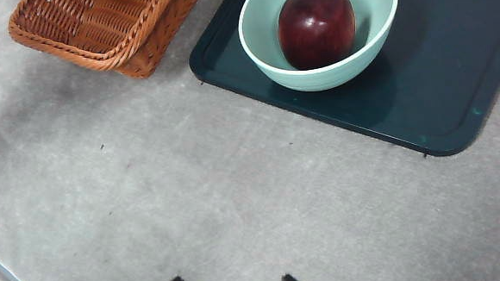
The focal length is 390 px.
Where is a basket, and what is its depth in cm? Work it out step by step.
Location: (96, 25)
Edges: (9, 34), (175, 34)
Size in the image = 175 - 9 = 166 px
Physical size ~ 17.8 cm
Distance = focal length * physical size / size in the image = 390 * 17.8 / 166 = 41.8 cm
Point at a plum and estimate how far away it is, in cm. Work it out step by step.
Location: (316, 26)
Edges: (278, 30), (354, 30)
Size in the image = 354 - 278 = 76 px
Physical size ~ 5.8 cm
Distance = focal length * physical size / size in the image = 390 * 5.8 / 76 = 29.8 cm
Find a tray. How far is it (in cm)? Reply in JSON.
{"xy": [431, 93], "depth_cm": 30.2}
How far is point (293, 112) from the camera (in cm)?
34.2
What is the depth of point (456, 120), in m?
0.288
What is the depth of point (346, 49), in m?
0.309
